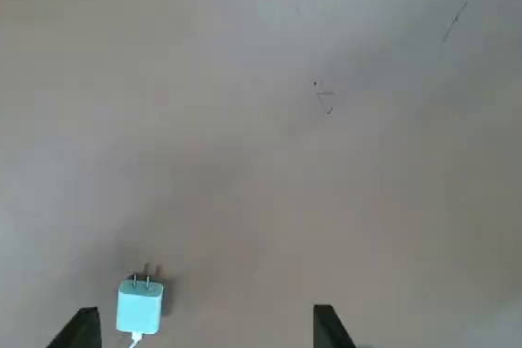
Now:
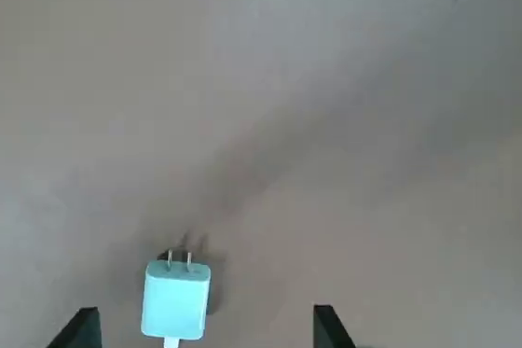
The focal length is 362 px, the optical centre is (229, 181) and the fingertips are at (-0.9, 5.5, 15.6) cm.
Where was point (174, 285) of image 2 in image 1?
[137, 299]
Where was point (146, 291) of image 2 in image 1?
[119, 302]
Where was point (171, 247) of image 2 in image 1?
[136, 272]
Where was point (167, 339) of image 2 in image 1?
[134, 333]
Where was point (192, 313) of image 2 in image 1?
[150, 318]
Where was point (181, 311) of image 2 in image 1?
[143, 316]
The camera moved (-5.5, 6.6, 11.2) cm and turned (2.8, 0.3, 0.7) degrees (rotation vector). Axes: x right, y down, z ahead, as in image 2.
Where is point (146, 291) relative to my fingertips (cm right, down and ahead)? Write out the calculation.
In image 1: (119, 302)
Lens distortion: small
Without the rotation = (119, 302) rotated by (-2.8, -0.3, -0.7) degrees = (117, 324)
Disparity in y = 324 - 291 = 33 px
Pixels from centre = 324 - 181 = 143 px
Depth = (focal length × move down - pixels from centre × move ahead) / disparity = (362 × 6.6 - 143 × 11.2) / 33 = (2389.2 - 1601.6) / 33 = 787.6 / 33 = 23.9 cm
Right of the camera = (x - centre x) × depth / focal length = (146 - 229) × 23.9 / 362 = -5.5 cm
Down from the camera = (y - centre y) × depth / focal length = (291 - 181) × 23.9 / 362 = 7.3 cm
Offset = (right, down, depth) - fingertips = (-5.5, 7.3, 23.9) - (-0.9, 5.5, 15.6) = (-4.6, 1.8, 8.3) cm
Between the fingers? no
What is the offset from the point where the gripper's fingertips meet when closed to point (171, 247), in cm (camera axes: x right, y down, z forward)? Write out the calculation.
In image 1: (136, 272)
Lens distortion: small
Without the rotation = (136, 272) rotated by (-2.8, -0.3, -0.7) degrees = (134, 292)
Disparity in y = 292 - 247 = 45 px
Pixels from centre = 292 - 181 = 111 px
Depth = (focal length × move down - pixels from centre × move ahead) / disparity = (362 × 6.6 - 111 × 11.2) / 45 = (2389.2 - 1243.2) / 45 = 1146 / 45 = 25.5 cm
Right of the camera = (x - centre x) × depth / focal length = (171 - 229) × 25.5 / 362 = -4.1 cm
Down from the camera = (y - centre y) × depth / focal length = (247 - 181) × 25.5 / 362 = 4.6 cm
Offset = (right, down, depth) - fingertips = (-4.1, 4.6, 25.5) - (-0.9, 5.5, 15.6) = (-3.2, -0.9, 9.9) cm
Between the fingers? no
